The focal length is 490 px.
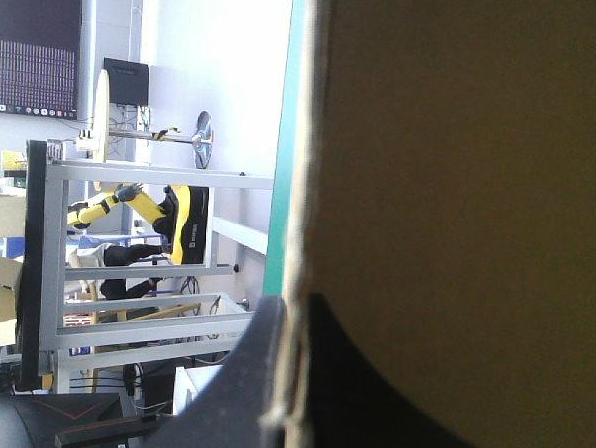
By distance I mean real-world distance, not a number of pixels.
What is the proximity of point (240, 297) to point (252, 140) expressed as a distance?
3.405 feet

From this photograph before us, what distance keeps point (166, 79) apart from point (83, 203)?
6.460 feet

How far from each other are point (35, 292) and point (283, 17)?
1916mm

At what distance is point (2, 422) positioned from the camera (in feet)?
5.236

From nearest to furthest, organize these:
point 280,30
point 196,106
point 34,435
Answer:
point 34,435 < point 280,30 < point 196,106

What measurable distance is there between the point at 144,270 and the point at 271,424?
10.978ft

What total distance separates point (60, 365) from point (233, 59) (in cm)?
230.1

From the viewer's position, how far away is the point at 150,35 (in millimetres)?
5555

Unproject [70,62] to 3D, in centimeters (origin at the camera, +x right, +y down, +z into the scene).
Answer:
(-239.7, -170.4, 512.4)

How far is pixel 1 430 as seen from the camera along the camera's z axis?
157.6 centimetres

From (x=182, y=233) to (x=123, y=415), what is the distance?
74.29 inches

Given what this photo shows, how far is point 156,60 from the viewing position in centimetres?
532.1

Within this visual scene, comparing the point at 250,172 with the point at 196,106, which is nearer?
the point at 250,172

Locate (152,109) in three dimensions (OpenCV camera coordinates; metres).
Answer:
(-1.619, -1.283, 5.443)

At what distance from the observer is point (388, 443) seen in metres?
0.063

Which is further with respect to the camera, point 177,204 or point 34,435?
point 177,204

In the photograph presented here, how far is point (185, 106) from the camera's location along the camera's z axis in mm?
4417

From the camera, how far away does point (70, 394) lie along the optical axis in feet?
5.969

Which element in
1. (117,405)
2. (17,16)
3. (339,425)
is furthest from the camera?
(17,16)

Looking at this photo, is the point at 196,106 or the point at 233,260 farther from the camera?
the point at 196,106

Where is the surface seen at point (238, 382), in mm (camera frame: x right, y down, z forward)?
(-10, 25, 81)

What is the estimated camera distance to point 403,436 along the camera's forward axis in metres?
0.065

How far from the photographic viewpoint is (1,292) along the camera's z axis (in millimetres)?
1559
